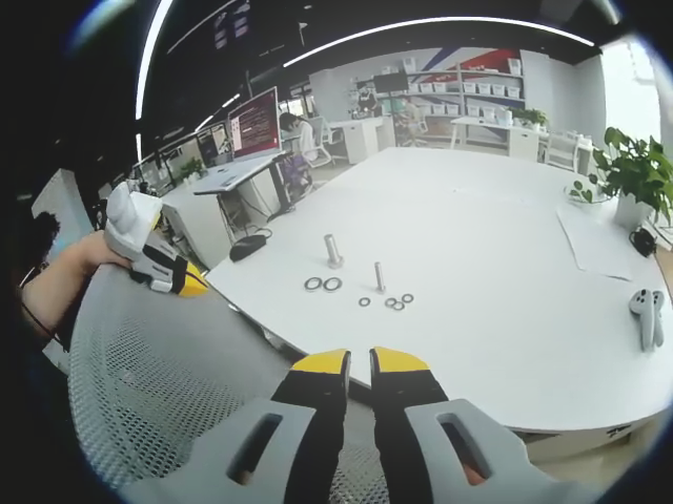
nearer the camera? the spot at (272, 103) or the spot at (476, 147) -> The spot at (272, 103).
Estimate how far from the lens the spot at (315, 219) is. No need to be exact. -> 60 cm.
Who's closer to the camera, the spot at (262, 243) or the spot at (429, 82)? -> The spot at (262, 243).
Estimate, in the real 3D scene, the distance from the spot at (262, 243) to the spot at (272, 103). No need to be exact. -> 49 cm.
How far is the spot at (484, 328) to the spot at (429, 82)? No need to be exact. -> 565 cm.
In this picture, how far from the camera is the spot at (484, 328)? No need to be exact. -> 26 cm.
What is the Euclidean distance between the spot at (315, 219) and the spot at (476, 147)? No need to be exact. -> 487 cm.
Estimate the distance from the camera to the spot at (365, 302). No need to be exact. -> 35 cm.
